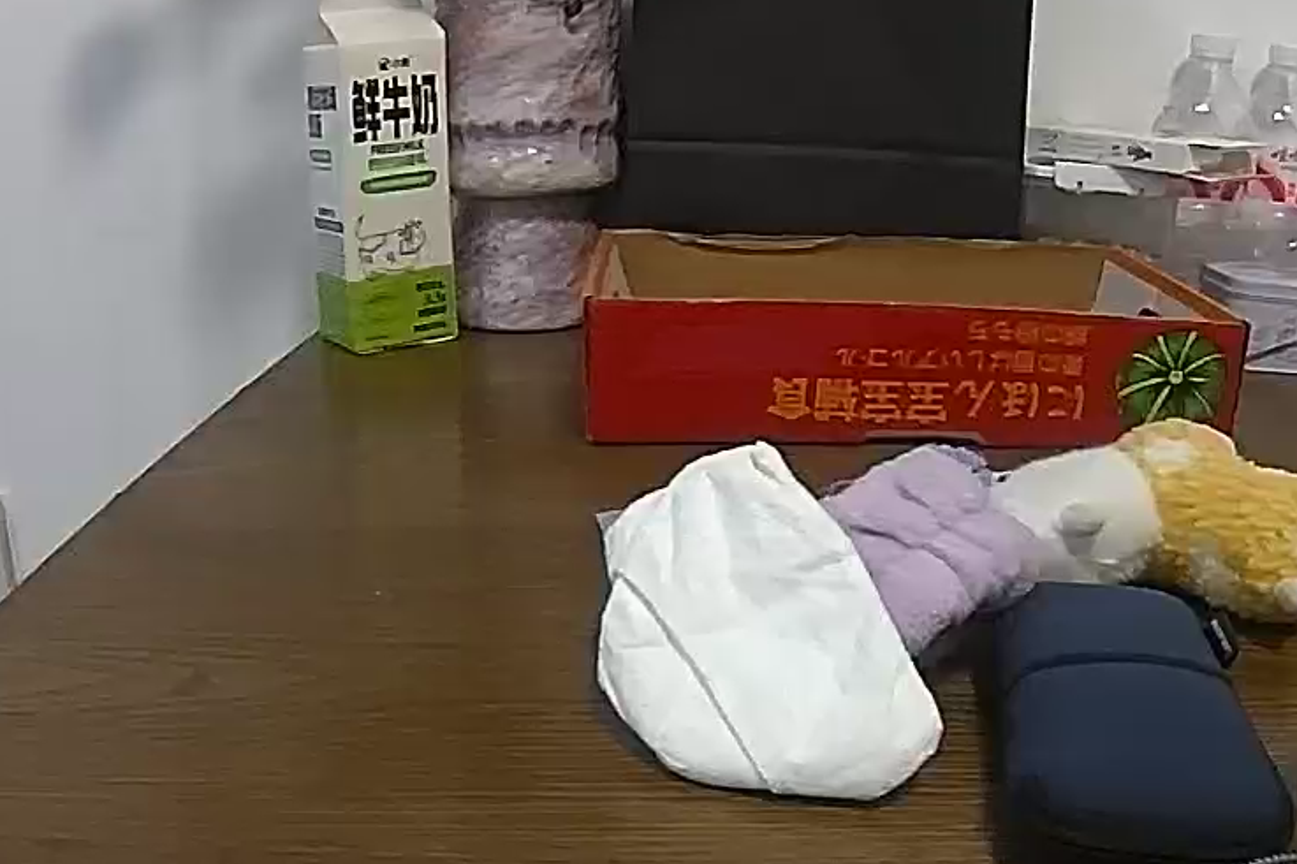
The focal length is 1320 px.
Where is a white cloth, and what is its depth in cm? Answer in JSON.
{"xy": [754, 651], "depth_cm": 35.3}
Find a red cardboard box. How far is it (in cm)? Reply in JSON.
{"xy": [704, 333], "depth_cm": 58.7}
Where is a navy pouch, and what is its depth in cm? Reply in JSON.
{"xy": [1135, 771], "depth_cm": 31.0}
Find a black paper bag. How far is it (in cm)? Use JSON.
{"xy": [831, 7], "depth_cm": 74.6}
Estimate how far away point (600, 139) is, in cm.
78.1
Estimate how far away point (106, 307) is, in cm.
90.5
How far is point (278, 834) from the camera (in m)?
0.317
